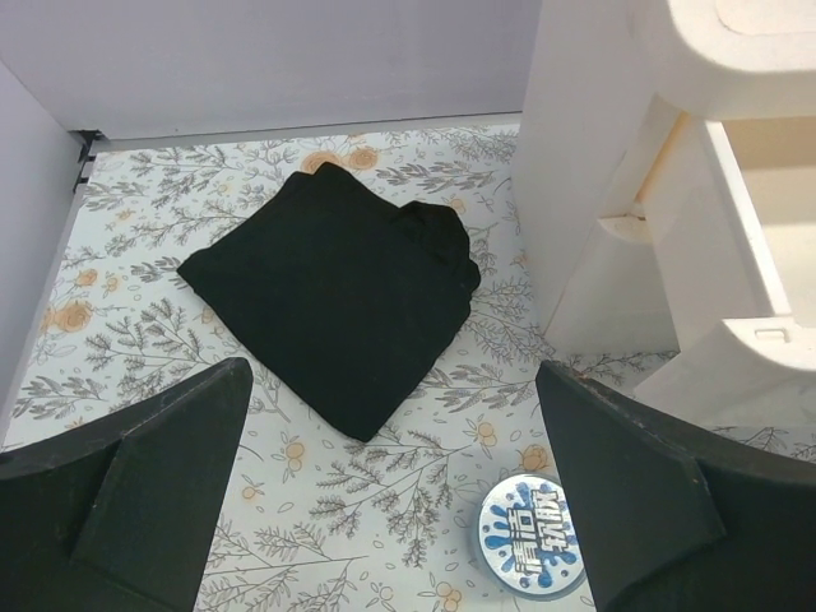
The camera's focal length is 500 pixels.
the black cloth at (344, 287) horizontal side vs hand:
left
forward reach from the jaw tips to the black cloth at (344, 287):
18.7 centimetres
